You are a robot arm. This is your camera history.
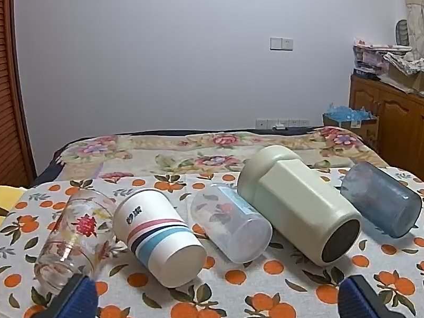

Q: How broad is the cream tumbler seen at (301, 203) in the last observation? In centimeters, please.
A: 7.3 cm.
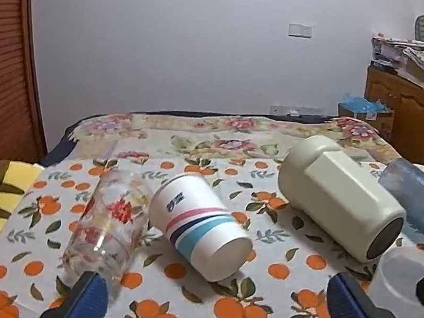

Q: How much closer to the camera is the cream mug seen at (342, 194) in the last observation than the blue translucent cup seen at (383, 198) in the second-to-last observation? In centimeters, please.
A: 6.0 cm.
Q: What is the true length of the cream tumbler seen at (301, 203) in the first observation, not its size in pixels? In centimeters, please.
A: 14.6 cm.
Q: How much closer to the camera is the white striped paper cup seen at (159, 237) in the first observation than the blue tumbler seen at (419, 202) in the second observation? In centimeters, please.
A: 5.6 cm.
